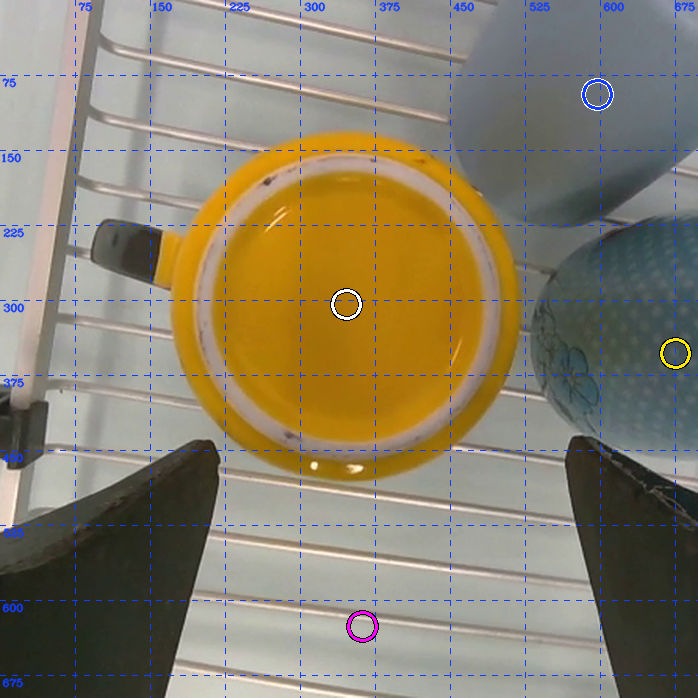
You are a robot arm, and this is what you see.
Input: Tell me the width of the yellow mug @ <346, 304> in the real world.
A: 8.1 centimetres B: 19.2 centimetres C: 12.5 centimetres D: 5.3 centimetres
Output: A
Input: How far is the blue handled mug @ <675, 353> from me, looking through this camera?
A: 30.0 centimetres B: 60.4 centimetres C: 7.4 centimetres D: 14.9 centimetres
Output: D
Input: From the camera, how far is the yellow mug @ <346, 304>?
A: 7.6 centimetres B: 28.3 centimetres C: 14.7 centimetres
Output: C
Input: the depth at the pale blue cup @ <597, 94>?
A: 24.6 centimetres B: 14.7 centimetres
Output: B
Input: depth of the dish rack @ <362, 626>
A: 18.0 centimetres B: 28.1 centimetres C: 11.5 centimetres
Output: B
